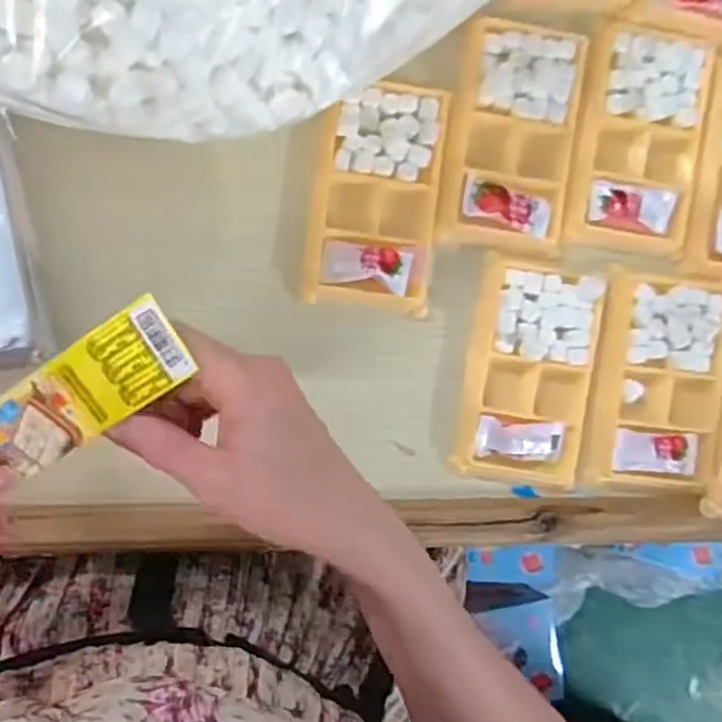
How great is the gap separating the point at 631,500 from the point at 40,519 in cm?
35.3

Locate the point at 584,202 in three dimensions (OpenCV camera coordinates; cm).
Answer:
(12.9, -9.4, 47.2)

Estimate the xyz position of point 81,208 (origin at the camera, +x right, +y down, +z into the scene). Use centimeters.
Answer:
(-17.0, -9.2, 40.0)

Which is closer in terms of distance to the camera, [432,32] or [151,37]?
[151,37]

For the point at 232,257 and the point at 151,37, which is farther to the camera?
the point at 232,257

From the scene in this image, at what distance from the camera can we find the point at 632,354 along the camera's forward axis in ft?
1.568

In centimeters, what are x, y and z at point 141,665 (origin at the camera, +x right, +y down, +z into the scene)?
(-10.8, 15.0, 31.3)

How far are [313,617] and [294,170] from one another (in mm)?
280

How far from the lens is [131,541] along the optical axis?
1.184 feet

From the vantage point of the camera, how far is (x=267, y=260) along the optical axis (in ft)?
1.406

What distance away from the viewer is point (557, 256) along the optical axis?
18.46 inches

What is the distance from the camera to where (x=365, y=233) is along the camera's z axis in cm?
43.2

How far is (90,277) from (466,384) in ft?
0.787

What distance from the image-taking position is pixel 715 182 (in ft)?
1.630

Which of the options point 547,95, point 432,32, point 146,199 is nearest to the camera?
point 432,32

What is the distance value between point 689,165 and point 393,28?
0.789 feet

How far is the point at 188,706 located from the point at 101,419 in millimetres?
121

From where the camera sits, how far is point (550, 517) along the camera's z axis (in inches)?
17.85

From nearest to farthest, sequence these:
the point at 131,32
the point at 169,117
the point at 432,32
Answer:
the point at 131,32
the point at 169,117
the point at 432,32

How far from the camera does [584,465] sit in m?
0.467

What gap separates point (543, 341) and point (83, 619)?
1.064ft

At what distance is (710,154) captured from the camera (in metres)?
0.499
